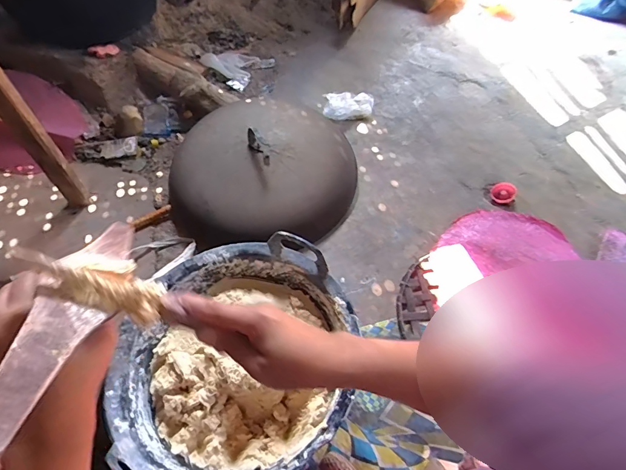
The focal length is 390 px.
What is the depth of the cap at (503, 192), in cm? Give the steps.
Endpoints: (489, 193), (517, 193)
Physical size ~ 7.5 cm
Size in the image = 517 - 489 = 28 px
Depth = focal length * physical size / size in the image = 390 * 7.5 / 28 = 104.5 cm
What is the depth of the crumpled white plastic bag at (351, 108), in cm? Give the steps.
Endpoints: (323, 107), (373, 108)
Physical size ~ 16.3 cm
Size in the image = sqrt((373 - 323)**2 + (108 - 107)**2) = 50 px
Depth = focal length * physical size / size in the image = 390 * 16.3 / 50 = 127.1 cm
